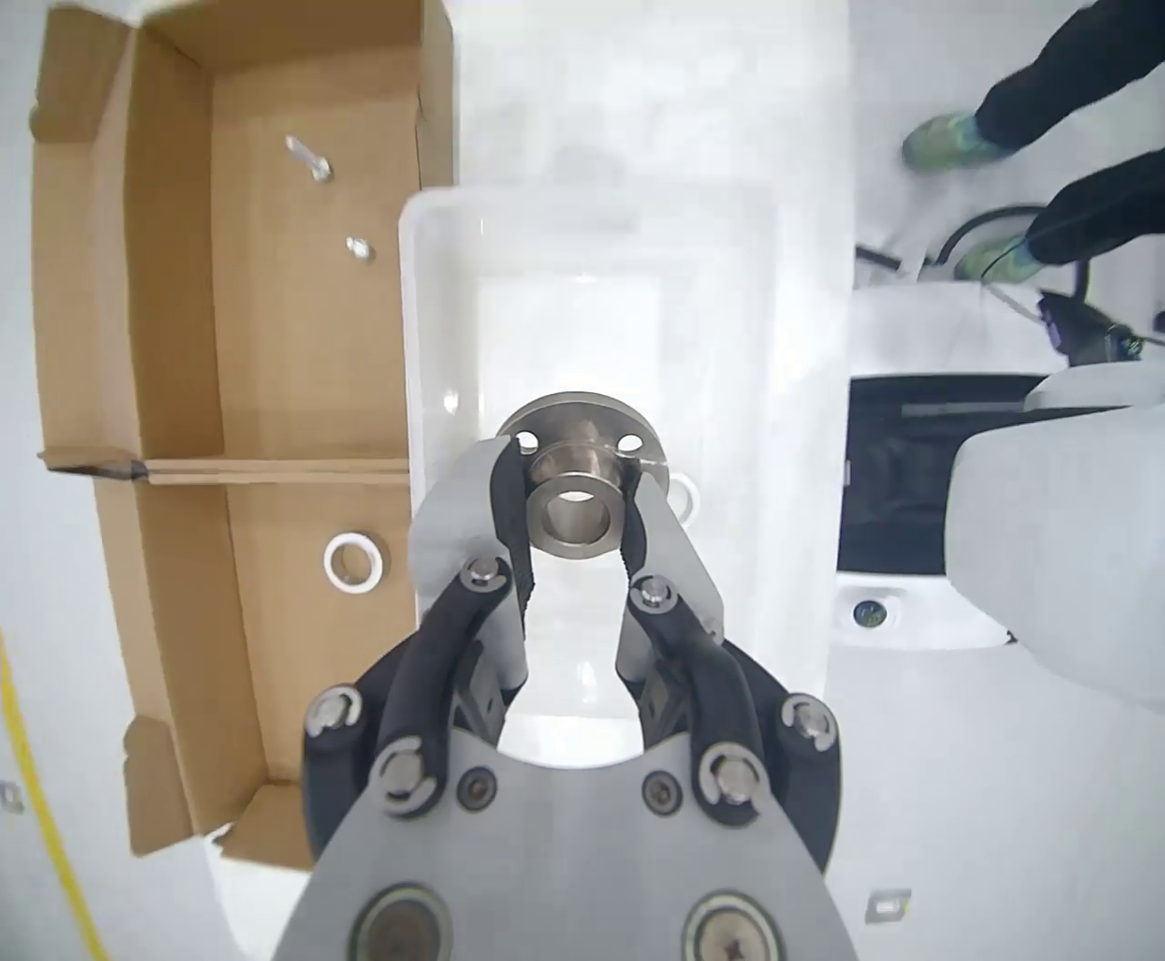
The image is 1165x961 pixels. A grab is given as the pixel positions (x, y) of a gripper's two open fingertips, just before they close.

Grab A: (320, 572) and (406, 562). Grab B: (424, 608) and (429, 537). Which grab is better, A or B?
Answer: A

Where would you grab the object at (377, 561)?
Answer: [[339, 521], [382, 596]]

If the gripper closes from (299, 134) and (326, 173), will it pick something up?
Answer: No

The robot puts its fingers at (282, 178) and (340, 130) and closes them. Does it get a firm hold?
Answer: Yes

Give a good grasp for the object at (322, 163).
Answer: [[300, 173], [326, 146]]

